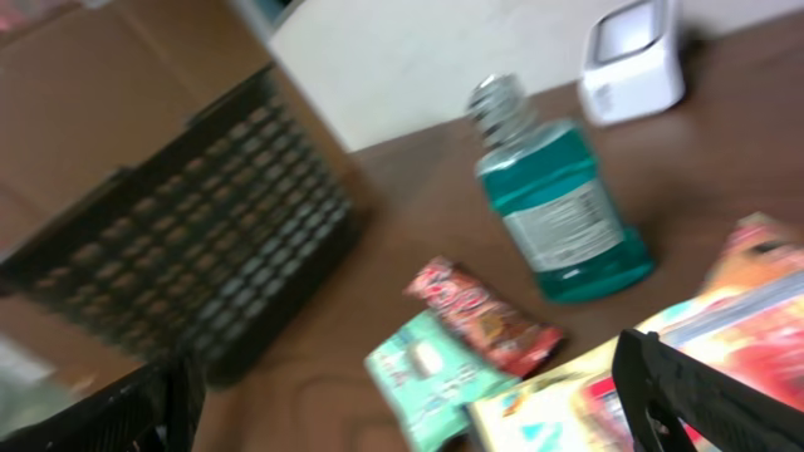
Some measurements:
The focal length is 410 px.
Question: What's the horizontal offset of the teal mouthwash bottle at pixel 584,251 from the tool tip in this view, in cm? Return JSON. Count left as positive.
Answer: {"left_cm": -12.4}

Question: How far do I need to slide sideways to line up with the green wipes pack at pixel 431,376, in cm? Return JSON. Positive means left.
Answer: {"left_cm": -2.3}

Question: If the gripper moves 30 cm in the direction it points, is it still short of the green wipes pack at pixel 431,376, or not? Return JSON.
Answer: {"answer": false}

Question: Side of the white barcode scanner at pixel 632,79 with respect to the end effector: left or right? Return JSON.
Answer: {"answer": "right"}

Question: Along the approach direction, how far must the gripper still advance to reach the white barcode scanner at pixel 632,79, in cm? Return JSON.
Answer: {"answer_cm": 37.1}

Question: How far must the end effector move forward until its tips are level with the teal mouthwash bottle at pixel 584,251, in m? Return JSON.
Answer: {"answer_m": 0.171}

